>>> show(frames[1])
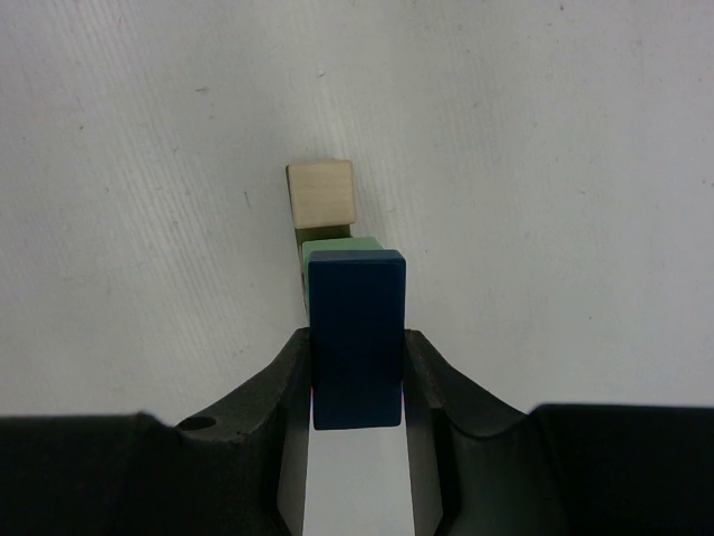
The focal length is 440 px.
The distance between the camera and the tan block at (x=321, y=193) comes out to twenty centimetres.
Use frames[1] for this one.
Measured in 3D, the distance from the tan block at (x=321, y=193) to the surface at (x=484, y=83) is thirteen centimetres.
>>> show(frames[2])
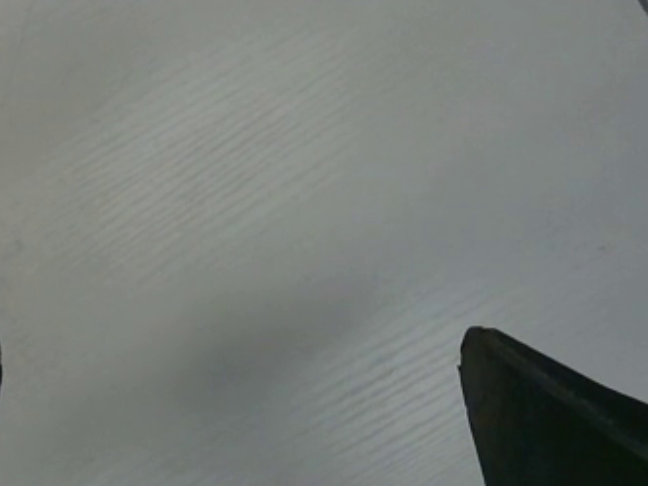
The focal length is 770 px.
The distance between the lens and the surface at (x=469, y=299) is twenty-eight centimetres.
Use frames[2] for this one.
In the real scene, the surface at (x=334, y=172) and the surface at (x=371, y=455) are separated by ten centimetres, point to point.
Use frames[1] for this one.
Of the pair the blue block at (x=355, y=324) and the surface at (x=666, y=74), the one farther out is the surface at (x=666, y=74).
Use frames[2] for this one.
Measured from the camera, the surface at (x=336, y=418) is twenty-eight centimetres away.
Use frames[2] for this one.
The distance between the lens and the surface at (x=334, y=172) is twenty-eight centimetres.
